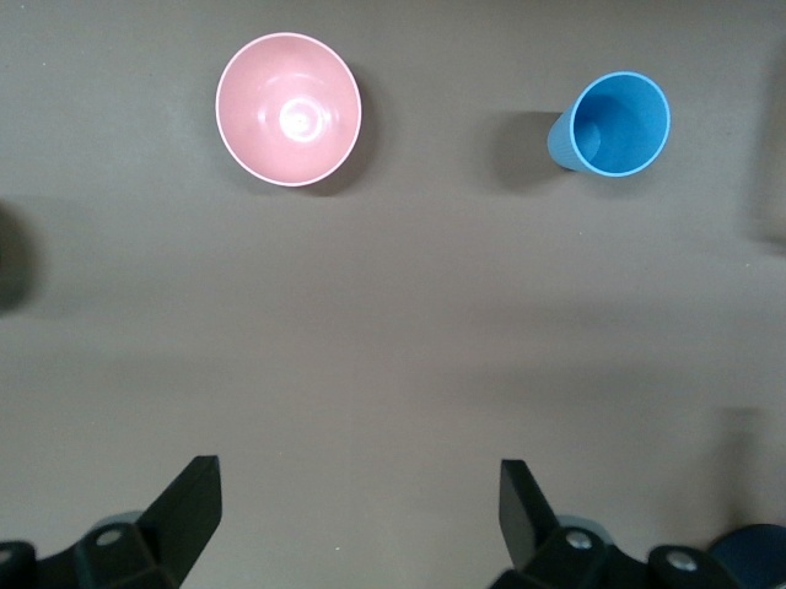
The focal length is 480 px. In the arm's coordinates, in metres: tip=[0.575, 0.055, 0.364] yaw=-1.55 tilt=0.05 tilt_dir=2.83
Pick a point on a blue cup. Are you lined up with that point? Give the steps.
Blue cup: at (612, 134)
Where the gripper would land: (388, 296)
Offset right in the picture ~ 0.224 m
Offset up in the picture ~ 0.164 m
Picture right, in the arm's axes = (cos(yaw), sin(yaw)) = (cos(-1.55), sin(-1.55)) = (0.021, -1.000)
Picture up, in the arm's axes = (-sin(yaw), cos(yaw)) = (1.000, 0.021)
Move = offset right * picture right + offset up * picture up = 0.224 * (0.021, -1.000) + 0.164 * (1.000, 0.021) = (0.169, -0.221) m
Target = tip + move = (0.575, 0.055) + (0.169, -0.221) = (0.744, -0.166) m
Distance to move = sqrt(0.169**2 + (-0.221)**2) = 0.278 m
Lined up (within 0.02 m)? 0.278 >= 0.02, so no
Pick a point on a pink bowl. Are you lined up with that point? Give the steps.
Pink bowl: at (287, 97)
Where the gripper would land: (388, 296)
Offset right in the picture ~ -0.097 m
Offset up in the picture ~ 0.206 m
Picture right, in the arm's axes = (cos(yaw), sin(yaw)) = (cos(-1.55), sin(-1.55)) = (0.021, -1.000)
Picture up, in the arm's axes = (-sin(yaw), cos(yaw)) = (1.000, 0.021)
Move = offset right * picture right + offset up * picture up = -0.097 * (0.021, -1.000) + 0.206 * (1.000, 0.021) = (0.204, 0.101) m
Target = tip + move = (0.575, 0.055) + (0.204, 0.101) = (0.779, 0.156) m
Distance to move = sqrt(0.204**2 + 0.101**2) = 0.228 m
Lined up (within 0.02 m)? 0.228 >= 0.02, so no
